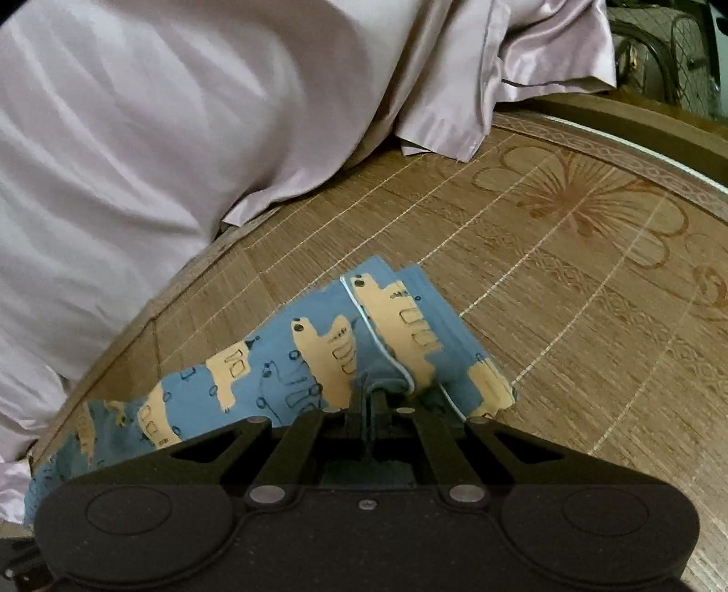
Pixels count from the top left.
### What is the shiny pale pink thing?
Draped satiny fabric

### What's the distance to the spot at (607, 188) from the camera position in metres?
Estimated at 0.231 m.

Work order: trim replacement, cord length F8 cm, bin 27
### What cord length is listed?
F8 cm

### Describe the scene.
A folded blue cloth with a yellow and dark printed pattern lies on a brown woven-looking mat with a flower design. A shiny pale pinkish fabric drapes along the upper left. The black jaws of a gripper reach in from the bottom, touching the blue cloth.

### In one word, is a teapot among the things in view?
No

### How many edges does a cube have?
12

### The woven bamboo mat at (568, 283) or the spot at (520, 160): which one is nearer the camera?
It's the woven bamboo mat at (568, 283).

